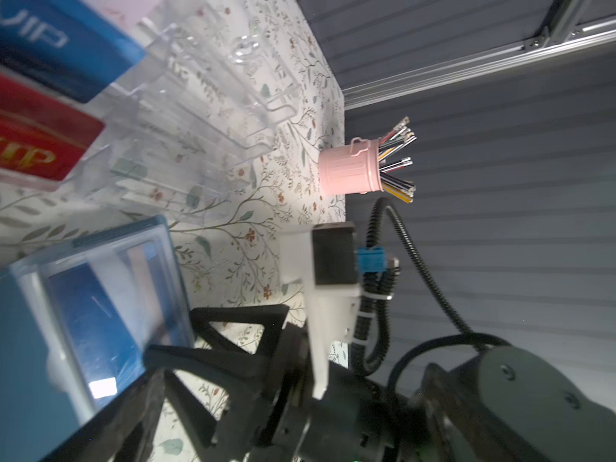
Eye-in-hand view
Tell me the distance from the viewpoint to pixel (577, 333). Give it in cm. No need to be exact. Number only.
54
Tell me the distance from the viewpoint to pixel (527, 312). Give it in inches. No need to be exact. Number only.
23
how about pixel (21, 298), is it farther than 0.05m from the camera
yes
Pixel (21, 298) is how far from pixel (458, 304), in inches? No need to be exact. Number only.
28
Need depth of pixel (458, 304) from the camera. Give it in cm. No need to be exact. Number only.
62
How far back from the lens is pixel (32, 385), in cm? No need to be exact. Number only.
12
